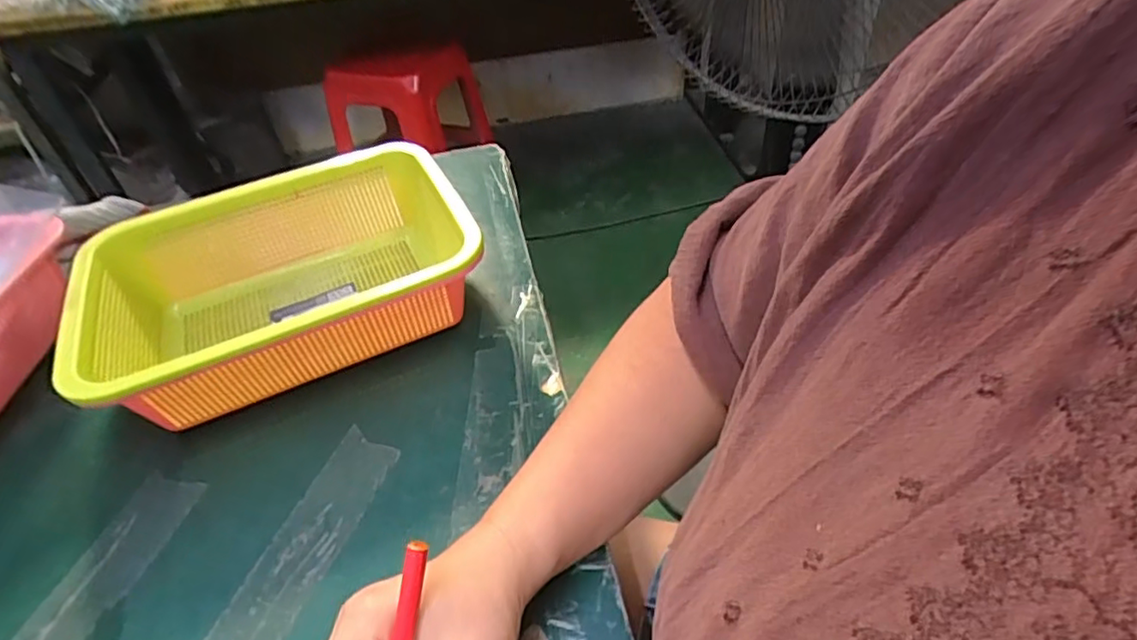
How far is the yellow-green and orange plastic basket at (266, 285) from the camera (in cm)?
46.9
